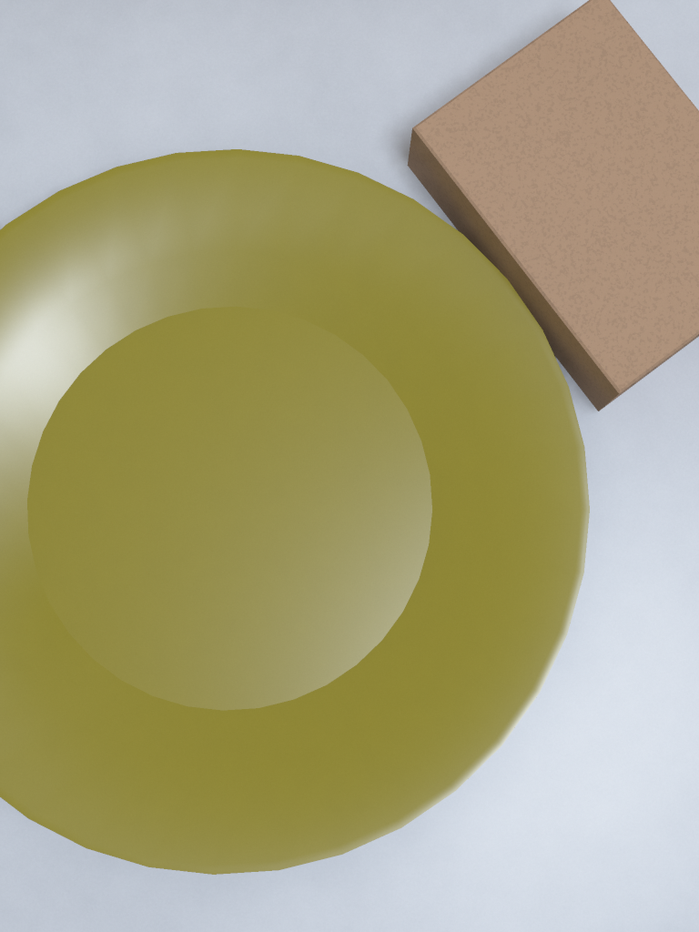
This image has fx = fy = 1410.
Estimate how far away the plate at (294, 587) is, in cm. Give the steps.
Physical size ≈ 23.4 cm
Endpoints: (294, 156), (294, 866)
Size in pixels = 866 - 156 = 710 px
Distance = focal length · physical size / size in pixels = 1410 · 23.4 / 710 = 46.5 cm
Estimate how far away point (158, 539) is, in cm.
47.7
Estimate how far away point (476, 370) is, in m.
0.47
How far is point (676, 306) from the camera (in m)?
0.45
